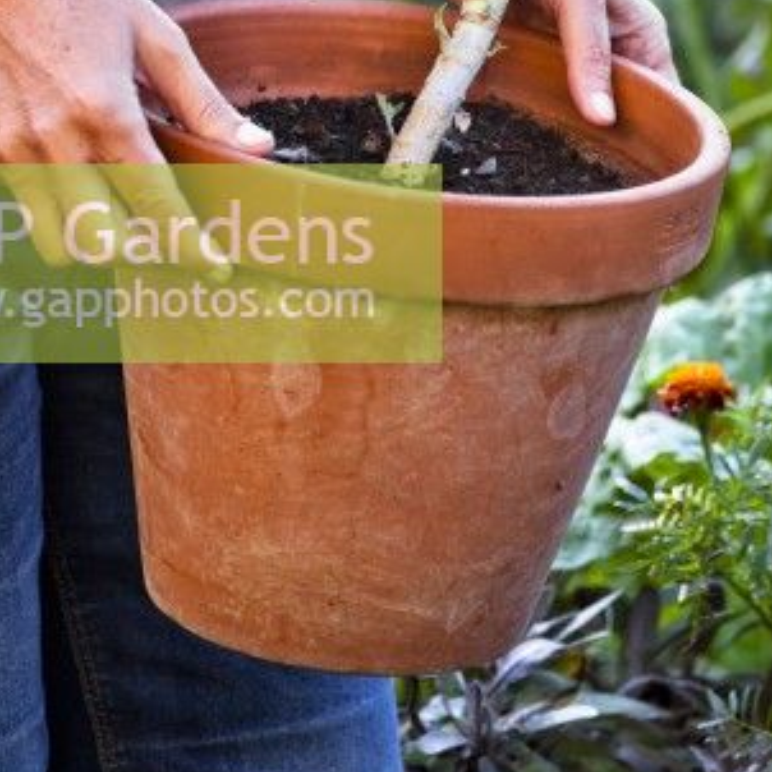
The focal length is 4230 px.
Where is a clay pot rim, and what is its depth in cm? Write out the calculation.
Pixel: (517, 37)
Opposite edges: (169, 11), (722, 175)
Apparent size = √((722 - 169)² + (175 - 11)²) = 577 px
Physical size ≈ 26.1 cm
Distance from the camera = focal length · physical size / apparent size = 4230 · 26.1 / 577 = 191.3 cm
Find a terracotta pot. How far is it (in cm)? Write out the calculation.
Pixel: (417, 440)
Opposite edges: (274, 655), (561, 57)
Apparent size = √((561 - 274)² + (655 - 57)²) = 663 px
Physical size ≈ 29.7 cm
Distance from the camera = focal length · physical size / apparent size = 4230 · 29.7 / 663 = 189.5 cm
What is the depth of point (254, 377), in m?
1.865
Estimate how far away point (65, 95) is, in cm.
184.8
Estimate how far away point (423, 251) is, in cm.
179.8
